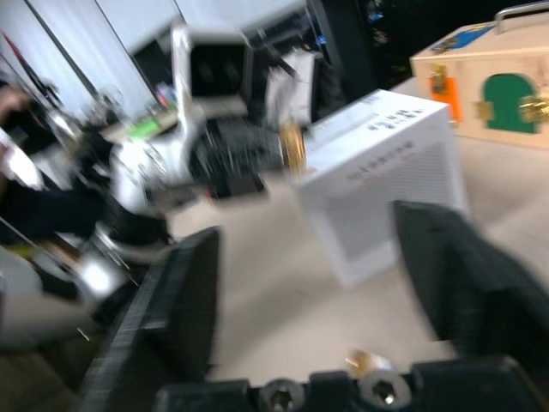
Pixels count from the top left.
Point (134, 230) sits 34.9 cm from the camera.
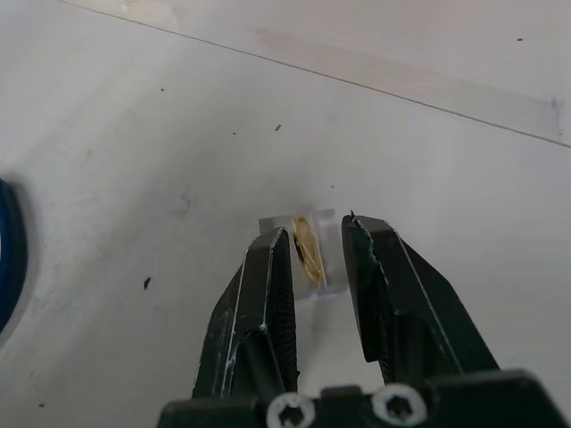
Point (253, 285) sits 7.2 cm from the camera.
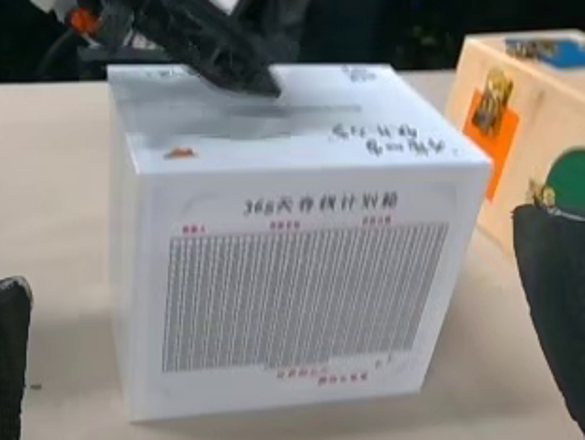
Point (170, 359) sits 35.2 cm from the camera.
